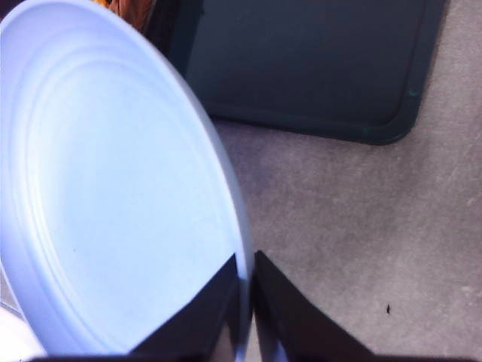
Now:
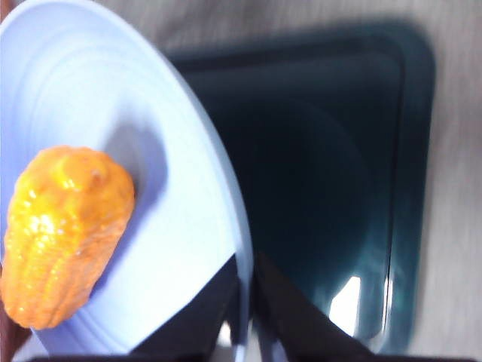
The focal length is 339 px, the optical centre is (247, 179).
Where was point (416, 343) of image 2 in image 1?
[414, 130]
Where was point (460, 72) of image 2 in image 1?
out of view
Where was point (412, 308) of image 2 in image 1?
[416, 106]
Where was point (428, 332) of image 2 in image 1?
[423, 123]
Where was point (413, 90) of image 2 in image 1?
out of view
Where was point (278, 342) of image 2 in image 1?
on the gripper
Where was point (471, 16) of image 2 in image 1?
out of view
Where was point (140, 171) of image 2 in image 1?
out of view
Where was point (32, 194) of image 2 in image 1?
out of view
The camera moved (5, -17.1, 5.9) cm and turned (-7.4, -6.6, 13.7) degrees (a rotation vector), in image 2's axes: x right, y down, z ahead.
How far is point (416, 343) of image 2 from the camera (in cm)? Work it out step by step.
Match in image 1: (414, 130)
Lens distortion: small
With the camera's turn undone = (414, 130) rotated by (7.4, 6.6, -13.7) degrees = (449, 32)
Parallax in y = 32 − 343 = -311 px
Pixels from centre = 32 − 179 = -147 px
Depth = (focal length × move down − pixels from centre × move ahead) ÷ parallax = (339 × (-17.1) − (-147) × 5.9) ÷ (-311) = (-5796.9 − (-867.3)) ÷ (-311) = -4929.6 ÷ (-311) = 15.9 cm
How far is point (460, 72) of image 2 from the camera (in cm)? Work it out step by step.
Match in image 1: out of view, so can't triangulate
Depth ≈ 15.0 cm
